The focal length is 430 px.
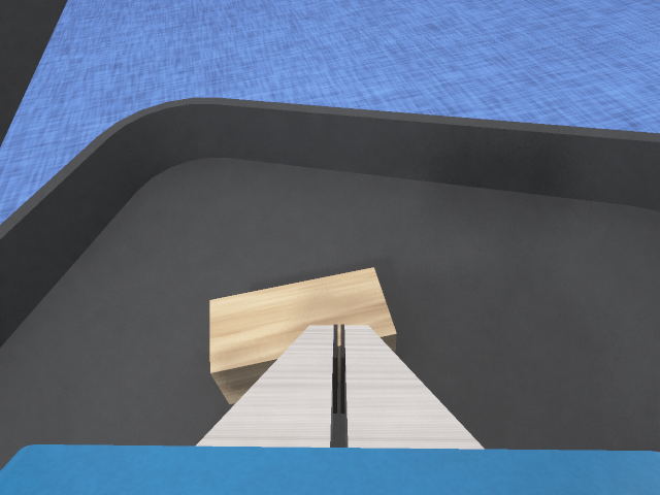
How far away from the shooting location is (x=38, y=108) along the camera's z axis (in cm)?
32.2

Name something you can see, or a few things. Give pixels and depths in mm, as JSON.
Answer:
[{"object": "tray", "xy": [317, 192], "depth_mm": 228}, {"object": "block", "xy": [284, 318], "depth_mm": 148}]

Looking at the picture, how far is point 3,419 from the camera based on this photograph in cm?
15.7

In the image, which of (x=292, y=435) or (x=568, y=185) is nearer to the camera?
(x=292, y=435)

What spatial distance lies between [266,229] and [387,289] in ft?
0.223

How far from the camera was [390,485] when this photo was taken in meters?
0.047

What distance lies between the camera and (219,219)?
0.721 ft

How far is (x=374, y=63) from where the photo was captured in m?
0.328

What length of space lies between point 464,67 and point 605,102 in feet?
0.310

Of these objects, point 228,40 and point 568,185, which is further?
point 228,40

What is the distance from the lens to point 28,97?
0.336 metres

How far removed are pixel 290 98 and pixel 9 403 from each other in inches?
9.17

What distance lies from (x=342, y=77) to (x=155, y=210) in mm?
170

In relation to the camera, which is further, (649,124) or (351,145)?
(649,124)

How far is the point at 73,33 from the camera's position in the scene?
1.380 ft

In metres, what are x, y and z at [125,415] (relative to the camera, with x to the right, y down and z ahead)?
(-0.073, 0.059, 0.154)

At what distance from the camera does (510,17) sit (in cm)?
36.4

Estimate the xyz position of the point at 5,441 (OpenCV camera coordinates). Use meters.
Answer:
(-0.113, 0.068, 0.151)
